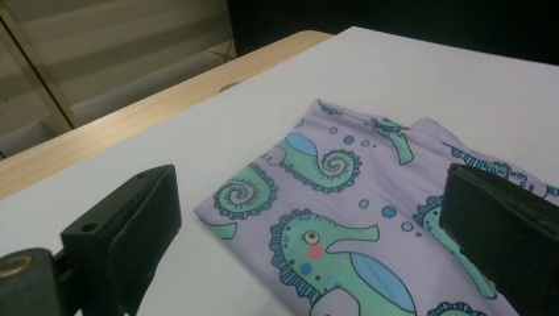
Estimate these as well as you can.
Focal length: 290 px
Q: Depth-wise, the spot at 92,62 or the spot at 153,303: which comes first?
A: the spot at 153,303
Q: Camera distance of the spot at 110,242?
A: 6.0 centimetres
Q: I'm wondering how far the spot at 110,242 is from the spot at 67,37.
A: 134.9 centimetres
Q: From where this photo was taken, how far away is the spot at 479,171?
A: 8.3 centimetres
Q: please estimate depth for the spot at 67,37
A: 106.9 centimetres
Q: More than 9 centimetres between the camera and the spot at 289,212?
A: yes
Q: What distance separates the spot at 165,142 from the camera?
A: 26.1 centimetres
